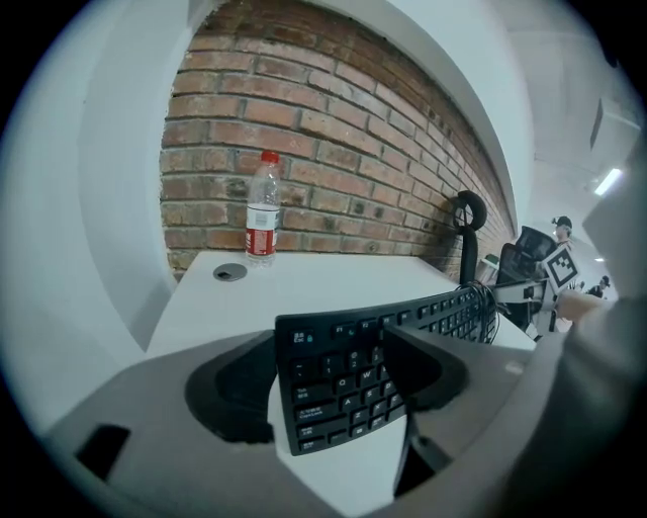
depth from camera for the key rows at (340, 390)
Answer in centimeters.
9.4 centimeters

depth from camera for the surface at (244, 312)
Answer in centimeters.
20.3 centimeters

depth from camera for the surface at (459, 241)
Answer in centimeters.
79.0 centimeters

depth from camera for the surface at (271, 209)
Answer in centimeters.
26.3 centimeters

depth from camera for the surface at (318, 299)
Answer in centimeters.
26.7 centimeters

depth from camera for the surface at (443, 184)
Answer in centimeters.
52.1 centimeters

